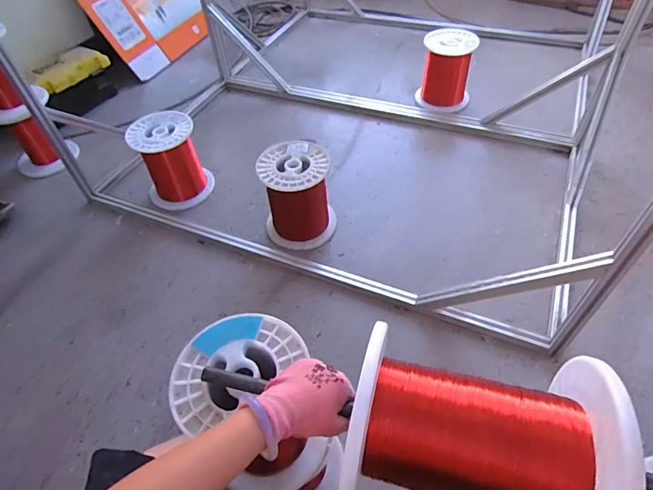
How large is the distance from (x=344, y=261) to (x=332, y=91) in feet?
2.80

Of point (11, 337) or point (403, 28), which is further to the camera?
point (403, 28)

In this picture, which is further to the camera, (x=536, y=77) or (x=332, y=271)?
(x=536, y=77)

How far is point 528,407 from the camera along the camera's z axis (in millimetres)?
411

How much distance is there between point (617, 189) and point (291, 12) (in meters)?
1.78

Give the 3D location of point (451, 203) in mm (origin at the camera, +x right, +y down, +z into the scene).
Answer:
(398, -132, 1336)

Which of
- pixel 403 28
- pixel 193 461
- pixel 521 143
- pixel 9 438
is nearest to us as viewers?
pixel 193 461

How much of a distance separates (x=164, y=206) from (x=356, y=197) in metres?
0.63

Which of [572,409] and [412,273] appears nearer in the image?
[572,409]

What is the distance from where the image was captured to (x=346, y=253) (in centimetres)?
120.2

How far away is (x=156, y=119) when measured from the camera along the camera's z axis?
1.26m

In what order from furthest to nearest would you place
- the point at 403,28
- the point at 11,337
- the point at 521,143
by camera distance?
1. the point at 403,28
2. the point at 521,143
3. the point at 11,337

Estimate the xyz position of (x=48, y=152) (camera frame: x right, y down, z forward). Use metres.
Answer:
(-1.014, -0.336, 1.522)

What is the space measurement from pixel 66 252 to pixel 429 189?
1.11 m

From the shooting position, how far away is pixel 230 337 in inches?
21.94

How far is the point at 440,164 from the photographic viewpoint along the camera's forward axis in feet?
4.79

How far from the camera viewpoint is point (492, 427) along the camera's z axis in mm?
393

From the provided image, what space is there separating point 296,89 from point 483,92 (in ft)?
2.44

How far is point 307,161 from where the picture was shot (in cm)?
112.5

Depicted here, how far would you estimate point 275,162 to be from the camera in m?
1.12

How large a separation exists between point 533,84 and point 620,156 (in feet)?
1.38

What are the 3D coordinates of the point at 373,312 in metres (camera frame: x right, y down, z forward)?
(0.117, 0.166, 1.035)

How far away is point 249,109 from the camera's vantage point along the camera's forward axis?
5.502 ft
